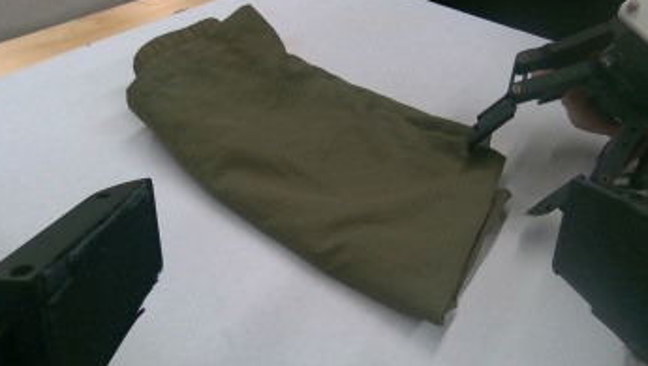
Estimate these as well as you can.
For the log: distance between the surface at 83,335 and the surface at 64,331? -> Roughly 0.2 inches
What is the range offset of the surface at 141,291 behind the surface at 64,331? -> Roughly 0.8 inches
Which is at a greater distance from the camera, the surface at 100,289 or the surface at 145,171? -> The surface at 145,171
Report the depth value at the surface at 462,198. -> Roughly 10.8 inches
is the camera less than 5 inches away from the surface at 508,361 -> No
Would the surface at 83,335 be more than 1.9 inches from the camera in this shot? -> Yes
